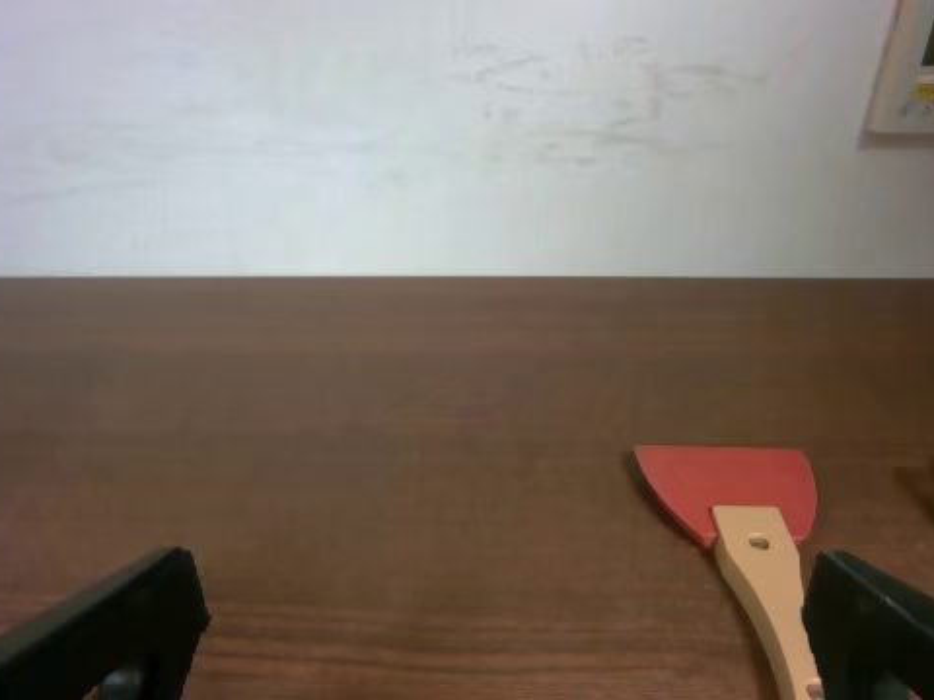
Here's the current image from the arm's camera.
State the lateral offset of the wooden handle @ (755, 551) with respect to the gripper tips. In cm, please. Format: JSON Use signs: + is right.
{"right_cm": 12.2}
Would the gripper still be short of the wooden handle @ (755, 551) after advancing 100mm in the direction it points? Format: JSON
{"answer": true}
